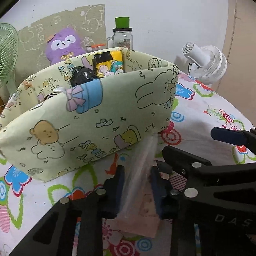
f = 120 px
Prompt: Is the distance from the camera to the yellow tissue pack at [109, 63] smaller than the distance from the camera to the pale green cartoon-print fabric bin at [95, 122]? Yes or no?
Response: no

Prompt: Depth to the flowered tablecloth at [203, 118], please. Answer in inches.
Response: Looks like 7.6 inches.

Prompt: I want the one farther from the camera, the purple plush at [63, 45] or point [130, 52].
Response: My answer is the purple plush at [63, 45].

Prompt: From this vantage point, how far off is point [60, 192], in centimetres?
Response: 11.8 centimetres from the camera.

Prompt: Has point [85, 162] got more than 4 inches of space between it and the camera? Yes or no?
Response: yes

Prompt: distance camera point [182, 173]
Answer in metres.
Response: I'd say 0.080 metres.

